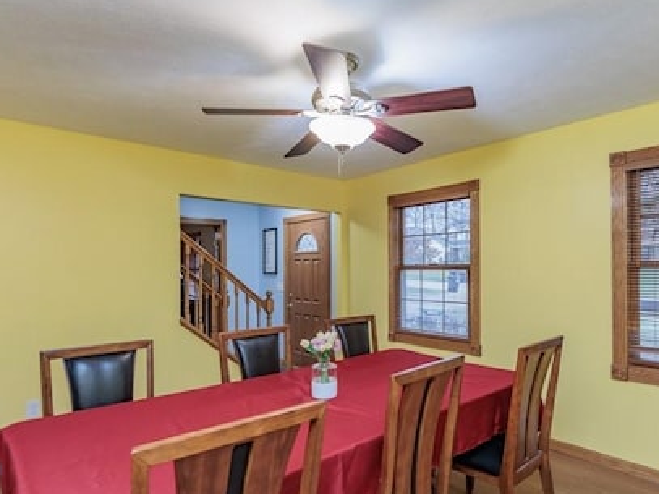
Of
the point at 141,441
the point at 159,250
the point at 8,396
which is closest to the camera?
the point at 141,441

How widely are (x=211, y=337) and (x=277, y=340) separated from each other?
1.41 metres

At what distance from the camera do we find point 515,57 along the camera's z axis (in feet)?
7.23

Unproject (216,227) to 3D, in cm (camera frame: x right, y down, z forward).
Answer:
(-151, -24, 630)

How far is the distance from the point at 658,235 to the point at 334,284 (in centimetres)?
318

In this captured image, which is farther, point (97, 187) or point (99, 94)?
point (97, 187)

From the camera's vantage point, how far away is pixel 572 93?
103 inches

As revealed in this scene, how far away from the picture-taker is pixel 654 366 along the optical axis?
106 inches

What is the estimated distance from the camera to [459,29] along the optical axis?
1.97 meters

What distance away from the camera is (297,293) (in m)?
5.72

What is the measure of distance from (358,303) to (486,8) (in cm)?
345

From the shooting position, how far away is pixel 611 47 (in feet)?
6.89

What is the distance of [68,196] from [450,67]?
2755mm

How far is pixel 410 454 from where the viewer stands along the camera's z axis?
5.10 feet

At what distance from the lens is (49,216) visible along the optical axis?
333 cm

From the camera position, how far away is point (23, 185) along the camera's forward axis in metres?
3.26

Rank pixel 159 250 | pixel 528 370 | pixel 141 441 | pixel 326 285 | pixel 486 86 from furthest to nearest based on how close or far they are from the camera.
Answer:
pixel 326 285
pixel 159 250
pixel 486 86
pixel 528 370
pixel 141 441

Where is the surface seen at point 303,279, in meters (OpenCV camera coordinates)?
(-0.30, 0.41, 5.62)

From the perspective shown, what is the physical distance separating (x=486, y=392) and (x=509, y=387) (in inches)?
7.4

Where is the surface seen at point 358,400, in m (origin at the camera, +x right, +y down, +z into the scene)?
(0.14, 0.70, 2.00)

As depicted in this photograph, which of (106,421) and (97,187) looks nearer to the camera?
(106,421)

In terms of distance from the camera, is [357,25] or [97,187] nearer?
[357,25]

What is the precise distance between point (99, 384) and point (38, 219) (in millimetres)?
1641
